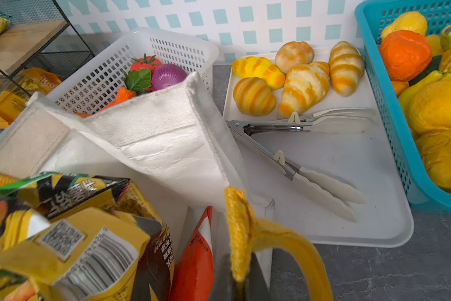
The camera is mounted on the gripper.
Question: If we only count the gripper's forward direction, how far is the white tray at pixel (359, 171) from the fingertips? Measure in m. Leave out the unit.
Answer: 0.213

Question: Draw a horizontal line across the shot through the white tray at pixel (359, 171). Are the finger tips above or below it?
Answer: below

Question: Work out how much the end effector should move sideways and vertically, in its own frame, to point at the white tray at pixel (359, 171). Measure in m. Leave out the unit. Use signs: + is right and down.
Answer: [+0.178, +0.099]

